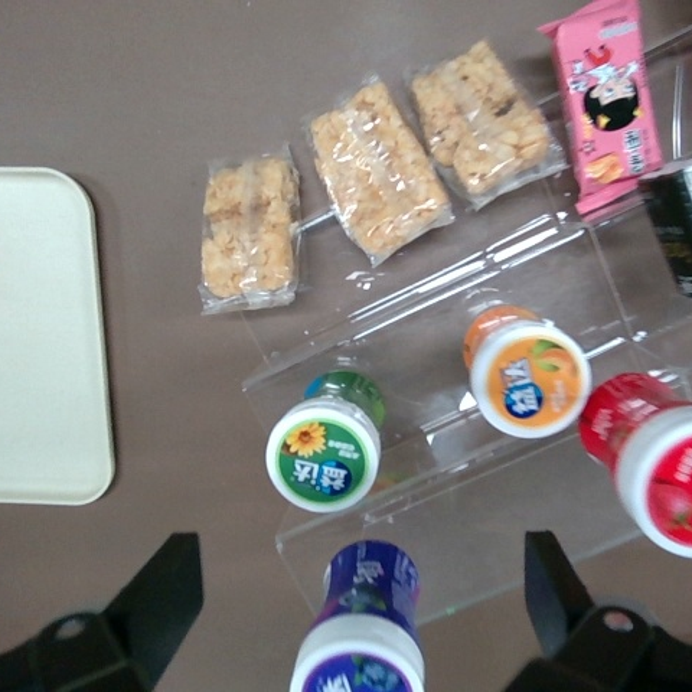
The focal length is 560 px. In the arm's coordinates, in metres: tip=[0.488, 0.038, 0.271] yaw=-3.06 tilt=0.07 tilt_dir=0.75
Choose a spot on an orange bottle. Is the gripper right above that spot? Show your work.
Orange bottle: at (526, 371)
Spot straight below the gripper: (411, 354)
Gap right in the image: about 0.061 m
Gap up in the image: about 0.023 m (as if seen from straight overhead; perspective puts the point's pixel below the landing spot)
Image right, in the arm's axes = (cos(yaw), sin(yaw)) = (cos(-3.06), sin(-3.06)) = (-0.997, -0.082)
Image up, in the arm's axes = (-sin(yaw), cos(yaw)) = (0.082, -0.997)
Move = gap right * image right + gap up * image up = 0.061 * (-0.997, -0.082) + 0.023 * (0.082, -0.997) = (-0.059, -0.028) m
Goal = tip + move = (0.488, 0.038) + (-0.059, -0.028) = (0.429, 0.010) m
Distance to move = sqrt((-0.059)^2 + (-0.028)^2) = 0.065 m
Lined up (within 0.02 m)? 0.065 >= 0.02, so no
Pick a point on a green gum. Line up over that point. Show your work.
Green gum: at (326, 449)
Spot straight below the gripper: (411, 354)
Gap right in the image: about -0.033 m
Gap up in the image: about -0.014 m
Image right, in the arm's axes = (cos(yaw), sin(yaw)) = (cos(-3.06), sin(-3.06)) = (-0.997, -0.082)
Image up, in the arm's axes = (-sin(yaw), cos(yaw)) = (0.082, -0.997)
Move = gap right * image right + gap up * image up = -0.033 * (-0.997, -0.082) + (-0.014) * (0.082, -0.997) = (0.032, 0.017) m
Goal = tip + move = (0.488, 0.038) + (0.032, 0.017) = (0.520, 0.055) m
Distance to move = sqrt(0.032^2 + 0.017^2) = 0.036 m
Lined up already (within 0.02 m)? 0.036 >= 0.02, so no
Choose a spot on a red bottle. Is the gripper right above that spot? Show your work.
Red bottle: at (685, 467)
Spot straight below the gripper: (411, 354)
Gap right in the image: about 0.109 m
Gap up in the image: about 0.000 m
Image right, in the arm's axes = (cos(yaw), sin(yaw)) = (cos(-3.06), sin(-3.06)) = (-0.997, -0.082)
Image up, in the arm's axes = (-sin(yaw), cos(yaw)) = (0.082, -0.997)
Move = gap right * image right + gap up * image up = 0.109 * (-0.997, -0.082) + 0.000 * (0.082, -0.997) = (-0.109, -0.009) m
Goal = tip + move = (0.488, 0.038) + (-0.109, -0.009) = (0.379, 0.029) m
Distance to move = sqrt((-0.109)^2 + (-0.009)^2) = 0.109 m
Lined up (within 0.02 m)? 0.109 >= 0.02, so no
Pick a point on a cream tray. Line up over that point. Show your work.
Cream tray: at (7, 333)
Spot straight below the gripper: (411, 354)
Gap right in the image: about -0.321 m
Gap up in the image: about 0.021 m
Image right, in the arm's axes = (cos(yaw), sin(yaw)) = (cos(-3.06), sin(-3.06)) = (-0.997, -0.082)
Image up, in the arm's axes = (-sin(yaw), cos(yaw)) = (0.082, -0.997)
Move = gap right * image right + gap up * image up = -0.321 * (-0.997, -0.082) + 0.021 * (0.082, -0.997) = (0.322, 0.005) m
Goal = tip + move = (0.488, 0.038) + (0.322, 0.005) = (0.810, 0.043) m
Distance to move = sqrt(0.322^2 + 0.005^2) = 0.322 m
Lined up already (within 0.02 m)? 0.322 >= 0.02, so no
